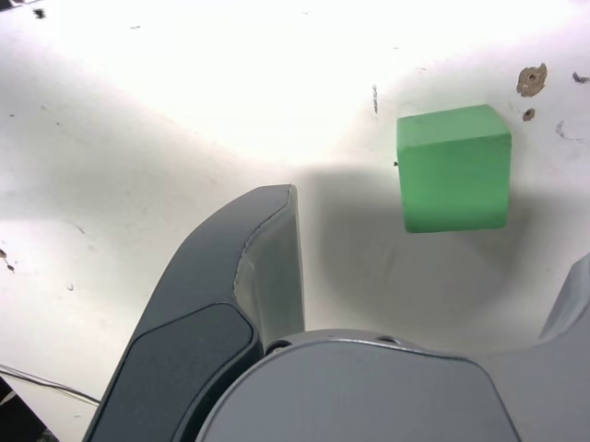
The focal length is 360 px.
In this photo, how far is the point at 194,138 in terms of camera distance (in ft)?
0.67

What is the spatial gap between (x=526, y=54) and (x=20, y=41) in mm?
253

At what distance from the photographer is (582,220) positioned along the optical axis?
17.5 cm

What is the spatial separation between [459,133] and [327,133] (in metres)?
0.07

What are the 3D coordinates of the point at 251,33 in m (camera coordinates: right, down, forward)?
(-0.019, -0.088, 0.166)

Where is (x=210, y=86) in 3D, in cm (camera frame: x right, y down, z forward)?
(-4.2, -7.0, 18.5)

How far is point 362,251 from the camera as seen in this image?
21.6 cm

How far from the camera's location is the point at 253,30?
0.542ft

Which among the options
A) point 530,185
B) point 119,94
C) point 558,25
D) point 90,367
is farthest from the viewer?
point 90,367

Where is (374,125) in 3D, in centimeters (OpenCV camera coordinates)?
(4.0, -4.7, 17.5)

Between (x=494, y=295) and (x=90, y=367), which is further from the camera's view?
(x=90, y=367)

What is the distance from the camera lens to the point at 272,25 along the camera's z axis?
162mm

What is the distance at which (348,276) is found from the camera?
0.23 m

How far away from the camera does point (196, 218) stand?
23.4cm

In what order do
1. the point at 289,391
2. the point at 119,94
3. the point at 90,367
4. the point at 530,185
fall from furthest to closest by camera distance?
the point at 90,367 → the point at 119,94 → the point at 530,185 → the point at 289,391

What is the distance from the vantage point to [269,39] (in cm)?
16.6

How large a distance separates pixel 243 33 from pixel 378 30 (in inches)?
2.42

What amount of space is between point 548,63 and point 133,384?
0.18 m

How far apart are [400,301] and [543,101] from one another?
134 millimetres

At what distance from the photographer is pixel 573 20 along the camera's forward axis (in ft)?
0.45
